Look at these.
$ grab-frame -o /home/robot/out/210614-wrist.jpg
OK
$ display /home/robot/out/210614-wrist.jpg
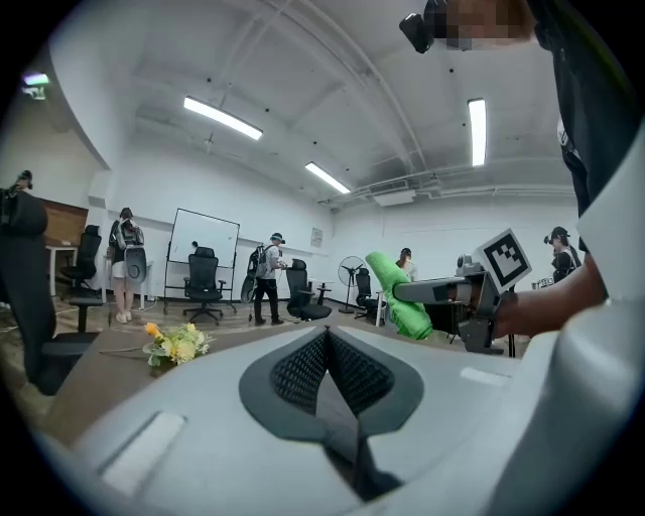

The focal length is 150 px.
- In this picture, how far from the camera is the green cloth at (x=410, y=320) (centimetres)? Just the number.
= 18
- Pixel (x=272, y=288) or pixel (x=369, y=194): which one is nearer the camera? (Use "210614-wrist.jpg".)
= pixel (x=272, y=288)
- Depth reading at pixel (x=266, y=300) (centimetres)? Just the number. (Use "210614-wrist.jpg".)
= 346
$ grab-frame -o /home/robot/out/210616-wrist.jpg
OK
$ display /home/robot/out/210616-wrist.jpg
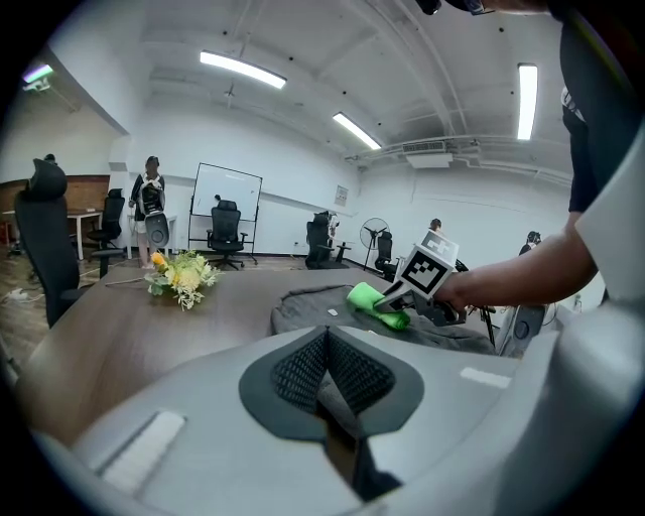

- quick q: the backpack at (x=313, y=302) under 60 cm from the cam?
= Yes.
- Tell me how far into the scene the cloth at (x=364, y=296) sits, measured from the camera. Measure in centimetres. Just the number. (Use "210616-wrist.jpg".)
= 34
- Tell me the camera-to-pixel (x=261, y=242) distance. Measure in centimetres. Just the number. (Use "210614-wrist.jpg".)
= 330
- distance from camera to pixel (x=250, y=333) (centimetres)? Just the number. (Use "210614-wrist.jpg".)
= 55
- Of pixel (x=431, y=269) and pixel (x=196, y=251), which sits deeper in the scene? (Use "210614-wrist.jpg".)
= pixel (x=431, y=269)
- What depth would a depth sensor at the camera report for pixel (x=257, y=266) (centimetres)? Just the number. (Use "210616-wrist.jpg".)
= 270
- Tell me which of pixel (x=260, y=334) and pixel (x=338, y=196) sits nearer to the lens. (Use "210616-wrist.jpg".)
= pixel (x=260, y=334)
